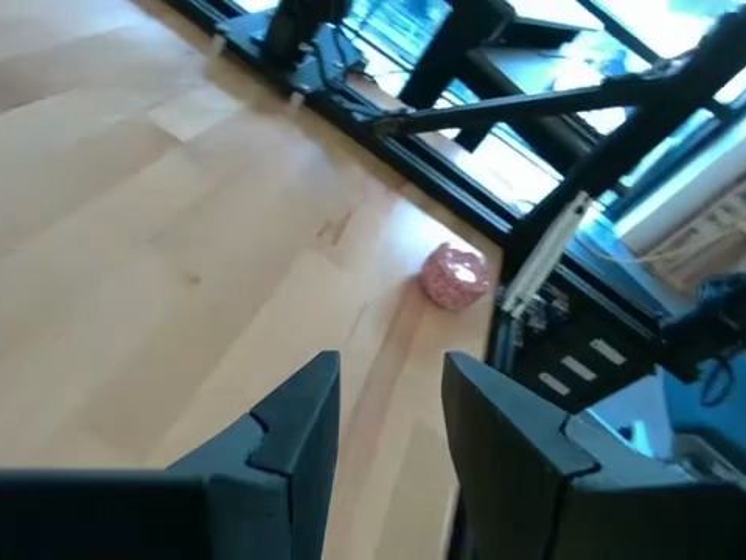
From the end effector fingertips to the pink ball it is 36.8 centimeters.
